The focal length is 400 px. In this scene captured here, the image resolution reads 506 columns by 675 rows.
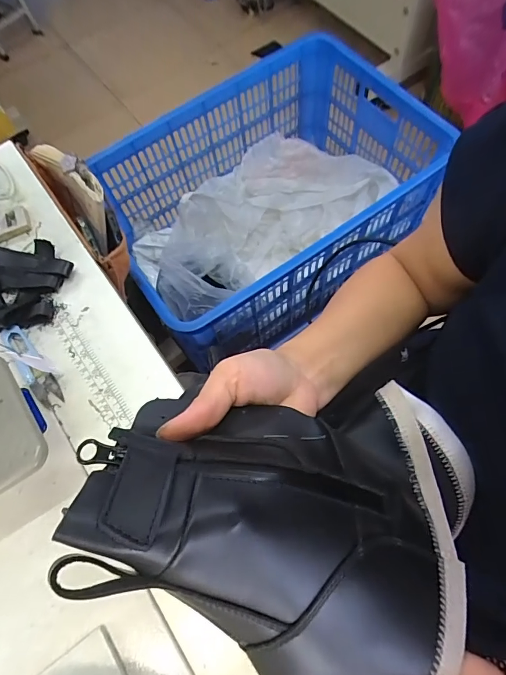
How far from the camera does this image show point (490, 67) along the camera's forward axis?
0.907m

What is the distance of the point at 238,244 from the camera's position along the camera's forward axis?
953mm

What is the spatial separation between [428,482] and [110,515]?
22.2 centimetres

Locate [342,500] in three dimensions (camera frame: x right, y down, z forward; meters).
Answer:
(0.046, 0.083, 0.203)

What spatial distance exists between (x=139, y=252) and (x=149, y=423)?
0.766m

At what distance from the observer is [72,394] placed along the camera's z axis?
385mm

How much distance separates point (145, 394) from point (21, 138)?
1.541 m

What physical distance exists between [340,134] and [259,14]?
1081mm

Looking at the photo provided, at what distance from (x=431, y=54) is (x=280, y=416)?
1.621m

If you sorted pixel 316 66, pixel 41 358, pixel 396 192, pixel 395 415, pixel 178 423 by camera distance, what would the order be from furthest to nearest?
pixel 316 66, pixel 396 192, pixel 41 358, pixel 395 415, pixel 178 423

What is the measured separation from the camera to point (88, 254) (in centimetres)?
44.2

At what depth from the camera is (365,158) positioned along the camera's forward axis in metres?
0.884

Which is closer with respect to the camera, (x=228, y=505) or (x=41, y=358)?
(x=228, y=505)

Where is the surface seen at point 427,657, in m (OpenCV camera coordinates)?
(0.086, 0.158, 0.197)

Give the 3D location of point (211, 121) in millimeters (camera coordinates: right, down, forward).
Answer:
(-83, -435, 806)

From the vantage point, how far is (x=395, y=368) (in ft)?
1.427

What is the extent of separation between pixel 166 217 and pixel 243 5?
3.753ft

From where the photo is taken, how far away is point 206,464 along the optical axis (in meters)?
0.187

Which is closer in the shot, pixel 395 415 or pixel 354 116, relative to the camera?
pixel 395 415

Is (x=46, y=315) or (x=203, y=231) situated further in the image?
(x=203, y=231)

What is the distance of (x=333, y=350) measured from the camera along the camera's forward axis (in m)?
0.295

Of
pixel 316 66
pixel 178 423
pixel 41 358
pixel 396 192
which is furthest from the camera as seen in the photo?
pixel 316 66

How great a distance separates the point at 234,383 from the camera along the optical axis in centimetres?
22.9
